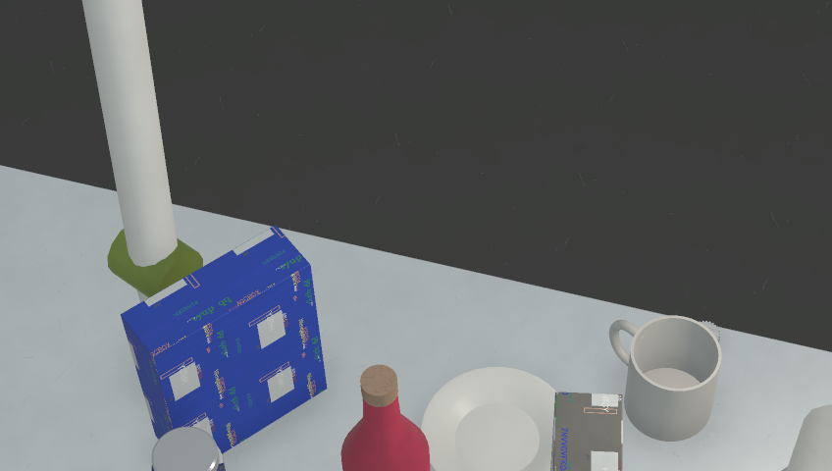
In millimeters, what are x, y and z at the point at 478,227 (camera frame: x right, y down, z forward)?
(101, -14, 2811)

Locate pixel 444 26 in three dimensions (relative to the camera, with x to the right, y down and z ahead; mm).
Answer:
(52, -372, 3087)

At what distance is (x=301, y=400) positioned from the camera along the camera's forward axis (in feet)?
5.682

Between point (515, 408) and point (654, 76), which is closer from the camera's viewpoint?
point (515, 408)

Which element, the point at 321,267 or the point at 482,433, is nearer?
the point at 482,433

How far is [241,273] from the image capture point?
1.576 metres

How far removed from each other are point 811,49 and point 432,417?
5.146 feet

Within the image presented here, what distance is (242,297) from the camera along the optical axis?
156.0cm

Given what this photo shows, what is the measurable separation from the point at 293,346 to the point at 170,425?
13.8 cm

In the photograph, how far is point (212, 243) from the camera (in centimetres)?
186.5

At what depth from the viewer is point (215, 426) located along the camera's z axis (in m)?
1.663

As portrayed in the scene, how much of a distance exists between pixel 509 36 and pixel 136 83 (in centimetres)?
170.5

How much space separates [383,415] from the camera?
1.411 meters

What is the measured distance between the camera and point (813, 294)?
270.9 cm

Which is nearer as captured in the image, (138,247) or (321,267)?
(138,247)

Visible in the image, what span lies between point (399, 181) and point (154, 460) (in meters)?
1.372

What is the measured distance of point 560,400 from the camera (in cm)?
141.1
